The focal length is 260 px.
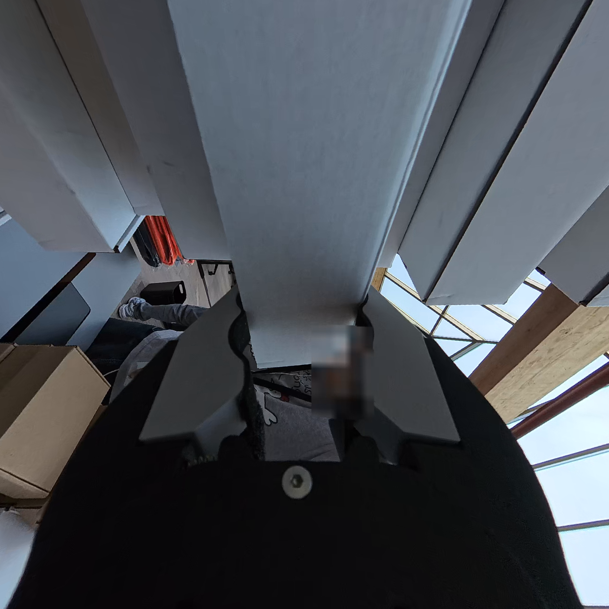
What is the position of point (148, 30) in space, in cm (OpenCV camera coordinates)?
(-6.4, -11.3, 10.6)

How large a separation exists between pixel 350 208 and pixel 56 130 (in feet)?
0.621

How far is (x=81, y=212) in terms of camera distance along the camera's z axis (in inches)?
6.86

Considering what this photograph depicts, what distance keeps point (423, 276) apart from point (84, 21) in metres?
0.234

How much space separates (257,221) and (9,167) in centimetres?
17.8

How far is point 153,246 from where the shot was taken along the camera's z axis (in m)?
0.820

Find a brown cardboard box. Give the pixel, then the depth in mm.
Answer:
(42, 405), 310 mm

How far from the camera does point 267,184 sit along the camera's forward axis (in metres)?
0.071

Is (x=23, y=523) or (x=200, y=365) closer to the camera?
(x=200, y=365)

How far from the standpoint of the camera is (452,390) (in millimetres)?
72

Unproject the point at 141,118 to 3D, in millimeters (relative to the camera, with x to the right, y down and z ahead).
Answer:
(-82, -94, 129)

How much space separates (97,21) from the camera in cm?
10.5

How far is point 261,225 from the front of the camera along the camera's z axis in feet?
0.263

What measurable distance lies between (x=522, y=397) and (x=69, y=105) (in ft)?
9.875

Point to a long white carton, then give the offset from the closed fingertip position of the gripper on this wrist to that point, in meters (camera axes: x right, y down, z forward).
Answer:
(296, 148), offset (-0.001, -0.025, -0.089)

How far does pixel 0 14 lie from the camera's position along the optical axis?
11.8cm

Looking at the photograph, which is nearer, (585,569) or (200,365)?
(200,365)

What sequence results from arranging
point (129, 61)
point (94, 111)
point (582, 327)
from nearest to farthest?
1. point (129, 61)
2. point (94, 111)
3. point (582, 327)

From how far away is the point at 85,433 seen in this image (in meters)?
0.374
